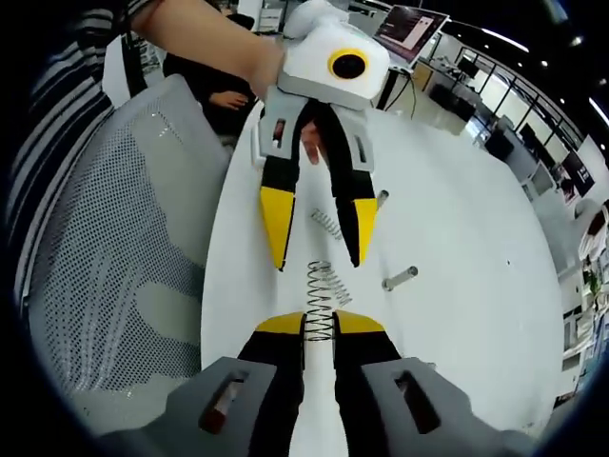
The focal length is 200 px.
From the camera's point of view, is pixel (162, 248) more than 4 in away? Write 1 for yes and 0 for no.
1
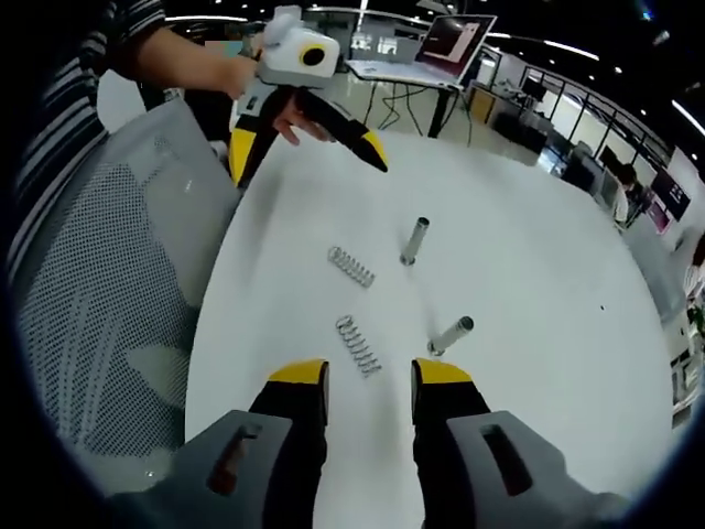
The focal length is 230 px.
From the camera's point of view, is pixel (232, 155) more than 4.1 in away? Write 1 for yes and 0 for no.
1
